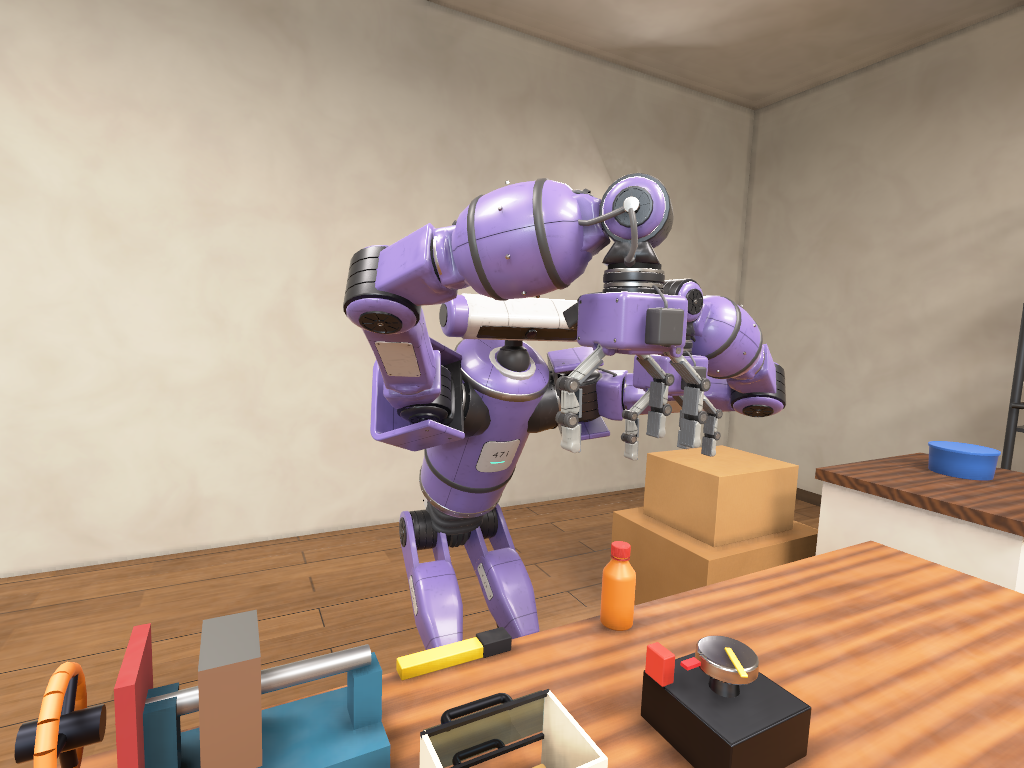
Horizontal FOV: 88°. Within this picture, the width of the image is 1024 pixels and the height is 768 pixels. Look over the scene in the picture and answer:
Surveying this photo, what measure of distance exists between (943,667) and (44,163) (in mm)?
3493

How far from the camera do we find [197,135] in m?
2.652

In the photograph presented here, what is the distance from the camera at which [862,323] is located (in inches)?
146.08

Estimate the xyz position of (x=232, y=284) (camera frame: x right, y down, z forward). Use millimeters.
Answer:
(-1481, -527, 2797)

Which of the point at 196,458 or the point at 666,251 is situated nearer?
the point at 196,458

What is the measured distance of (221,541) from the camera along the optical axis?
291.1 cm

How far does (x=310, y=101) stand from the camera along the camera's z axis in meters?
2.872

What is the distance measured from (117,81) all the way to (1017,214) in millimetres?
4748

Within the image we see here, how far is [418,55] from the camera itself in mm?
3110

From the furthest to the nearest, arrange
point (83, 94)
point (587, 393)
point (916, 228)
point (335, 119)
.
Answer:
point (916, 228)
point (335, 119)
point (83, 94)
point (587, 393)

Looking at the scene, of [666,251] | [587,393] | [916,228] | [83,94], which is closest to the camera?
[587,393]

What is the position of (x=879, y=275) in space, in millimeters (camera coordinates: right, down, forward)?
(2511, -741, 3608)

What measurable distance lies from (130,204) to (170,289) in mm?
425

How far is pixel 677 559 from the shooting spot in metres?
2.056

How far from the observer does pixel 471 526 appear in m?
1.388

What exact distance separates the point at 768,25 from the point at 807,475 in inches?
122.31

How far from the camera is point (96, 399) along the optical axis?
2582mm

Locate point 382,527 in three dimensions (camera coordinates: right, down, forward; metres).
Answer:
(-0.804, 0.891, 3.277)

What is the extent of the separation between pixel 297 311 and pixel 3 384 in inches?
51.74

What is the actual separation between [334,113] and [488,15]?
1.162 metres

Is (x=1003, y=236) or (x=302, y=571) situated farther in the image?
(x=1003, y=236)

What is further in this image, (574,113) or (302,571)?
(574,113)

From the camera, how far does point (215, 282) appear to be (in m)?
2.760
